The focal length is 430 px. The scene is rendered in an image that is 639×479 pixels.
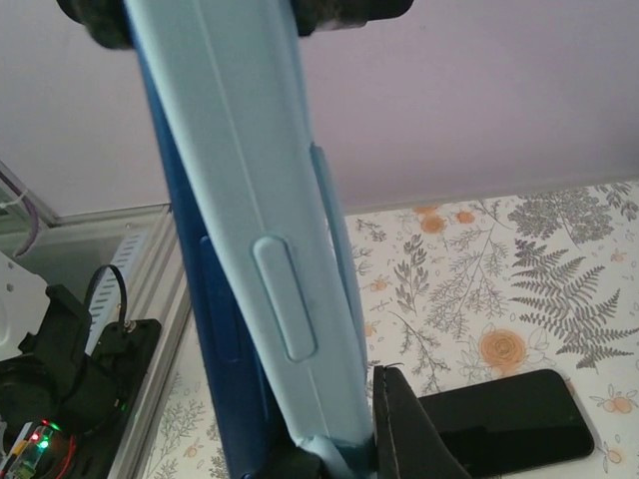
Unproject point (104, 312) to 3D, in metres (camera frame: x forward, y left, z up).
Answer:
(0.537, 0.260, -0.089)

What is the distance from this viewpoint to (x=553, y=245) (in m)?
0.44

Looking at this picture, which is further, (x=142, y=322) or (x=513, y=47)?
(x=142, y=322)

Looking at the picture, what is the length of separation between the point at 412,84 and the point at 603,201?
0.25 meters

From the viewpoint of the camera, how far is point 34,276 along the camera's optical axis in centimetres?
34.2

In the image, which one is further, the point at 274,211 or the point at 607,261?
the point at 607,261

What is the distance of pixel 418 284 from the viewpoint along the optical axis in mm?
450

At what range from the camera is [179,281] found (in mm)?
542

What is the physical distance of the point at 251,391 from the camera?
0.07 metres

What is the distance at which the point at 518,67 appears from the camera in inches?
17.76

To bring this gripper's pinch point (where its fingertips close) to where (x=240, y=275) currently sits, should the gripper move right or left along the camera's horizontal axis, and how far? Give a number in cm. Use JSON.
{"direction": "left", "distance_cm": 1.9}

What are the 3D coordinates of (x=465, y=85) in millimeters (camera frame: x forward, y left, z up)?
(472, -165, 173)

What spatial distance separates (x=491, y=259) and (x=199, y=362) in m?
0.33

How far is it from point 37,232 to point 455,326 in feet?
2.03

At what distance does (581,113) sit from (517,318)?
268 mm

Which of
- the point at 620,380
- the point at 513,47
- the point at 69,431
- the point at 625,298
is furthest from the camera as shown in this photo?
the point at 513,47

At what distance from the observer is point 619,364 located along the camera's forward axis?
341 mm

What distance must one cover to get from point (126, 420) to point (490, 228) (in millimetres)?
428

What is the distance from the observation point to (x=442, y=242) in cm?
48.2

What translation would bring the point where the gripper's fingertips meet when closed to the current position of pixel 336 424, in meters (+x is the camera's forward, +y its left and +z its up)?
(-0.029, 0.006, 0.006)

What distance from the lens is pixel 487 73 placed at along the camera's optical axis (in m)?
0.46

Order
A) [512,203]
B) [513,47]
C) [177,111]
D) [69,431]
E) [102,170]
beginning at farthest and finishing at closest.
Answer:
1. [102,170]
2. [512,203]
3. [513,47]
4. [69,431]
5. [177,111]

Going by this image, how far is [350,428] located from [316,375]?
0.039ft

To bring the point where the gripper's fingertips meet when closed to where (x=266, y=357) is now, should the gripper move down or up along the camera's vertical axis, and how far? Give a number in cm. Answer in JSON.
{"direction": "up", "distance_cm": 1.8}

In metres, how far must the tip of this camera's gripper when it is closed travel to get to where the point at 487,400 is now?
0.30

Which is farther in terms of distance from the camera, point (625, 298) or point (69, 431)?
point (69, 431)

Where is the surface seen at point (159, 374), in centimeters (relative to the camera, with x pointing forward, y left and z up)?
(45.7, 16.6, -14.1)
